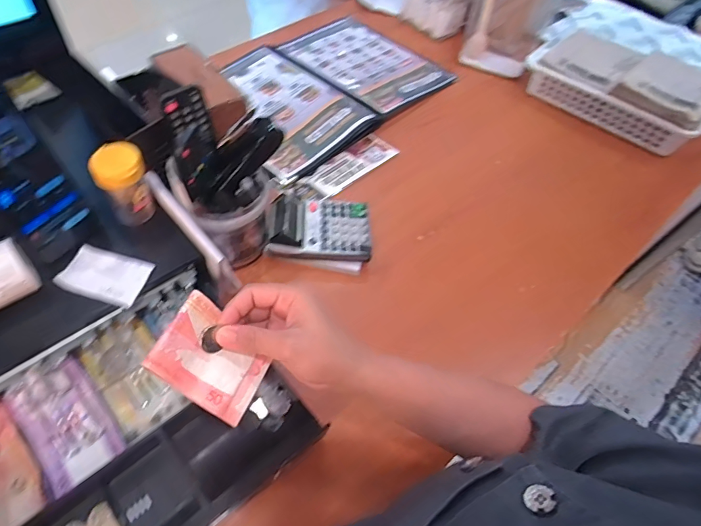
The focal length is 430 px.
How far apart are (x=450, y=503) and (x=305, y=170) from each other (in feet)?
1.727

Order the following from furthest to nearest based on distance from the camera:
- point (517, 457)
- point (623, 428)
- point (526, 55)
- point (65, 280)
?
point (526, 55) > point (65, 280) > point (623, 428) > point (517, 457)

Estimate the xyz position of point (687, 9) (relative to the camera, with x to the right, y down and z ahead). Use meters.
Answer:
(0.779, -0.595, 1.145)

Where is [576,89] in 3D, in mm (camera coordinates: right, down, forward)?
(388, -303, 822)

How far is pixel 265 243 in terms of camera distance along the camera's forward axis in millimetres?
558

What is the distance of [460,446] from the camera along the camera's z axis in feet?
1.203

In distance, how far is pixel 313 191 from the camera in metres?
0.661

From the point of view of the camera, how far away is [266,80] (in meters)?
0.787

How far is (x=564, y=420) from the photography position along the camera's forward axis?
13.98 inches

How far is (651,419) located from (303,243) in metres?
1.539

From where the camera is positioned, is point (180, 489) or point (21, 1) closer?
point (21, 1)

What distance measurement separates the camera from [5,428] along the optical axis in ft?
1.200

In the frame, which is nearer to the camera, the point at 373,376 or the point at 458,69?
the point at 373,376

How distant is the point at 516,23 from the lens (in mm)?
923

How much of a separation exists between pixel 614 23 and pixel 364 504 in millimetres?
1131

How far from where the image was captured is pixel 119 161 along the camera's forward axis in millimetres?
413

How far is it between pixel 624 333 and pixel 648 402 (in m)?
0.271

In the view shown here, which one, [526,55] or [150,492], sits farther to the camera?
[526,55]

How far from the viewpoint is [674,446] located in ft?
0.966

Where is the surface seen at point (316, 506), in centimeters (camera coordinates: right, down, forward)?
(-3.5, 23.5, 40.2)

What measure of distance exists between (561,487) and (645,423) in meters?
1.590

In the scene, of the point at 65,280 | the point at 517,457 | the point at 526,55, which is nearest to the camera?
the point at 517,457

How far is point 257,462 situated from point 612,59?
3.112ft
